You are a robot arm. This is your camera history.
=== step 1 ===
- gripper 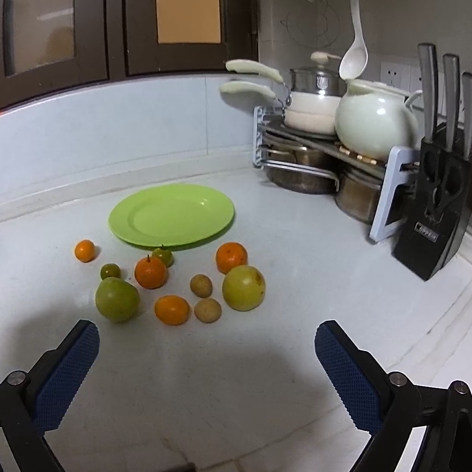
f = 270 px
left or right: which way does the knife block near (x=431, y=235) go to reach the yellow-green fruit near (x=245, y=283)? left
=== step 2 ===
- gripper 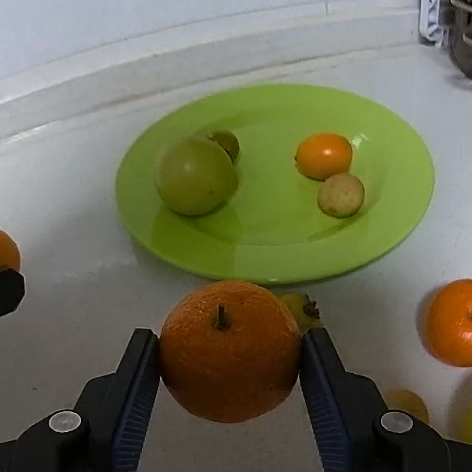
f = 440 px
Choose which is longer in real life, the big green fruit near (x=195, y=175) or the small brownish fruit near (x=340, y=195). the big green fruit
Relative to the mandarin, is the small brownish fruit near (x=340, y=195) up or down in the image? up
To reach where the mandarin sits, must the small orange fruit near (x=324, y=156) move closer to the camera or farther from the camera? closer
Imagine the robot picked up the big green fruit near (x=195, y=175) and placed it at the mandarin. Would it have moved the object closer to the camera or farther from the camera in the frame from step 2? closer
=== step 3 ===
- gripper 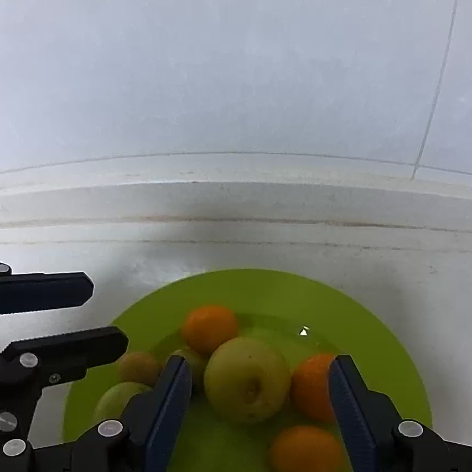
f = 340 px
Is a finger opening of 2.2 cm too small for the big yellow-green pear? yes
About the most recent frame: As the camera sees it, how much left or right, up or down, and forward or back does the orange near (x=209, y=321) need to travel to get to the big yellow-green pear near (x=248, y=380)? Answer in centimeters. right 2.4 cm, down 2.3 cm, back 4.3 cm
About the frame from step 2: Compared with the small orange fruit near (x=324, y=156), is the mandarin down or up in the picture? down
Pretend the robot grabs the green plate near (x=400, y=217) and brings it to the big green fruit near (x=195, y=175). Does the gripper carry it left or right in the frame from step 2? left
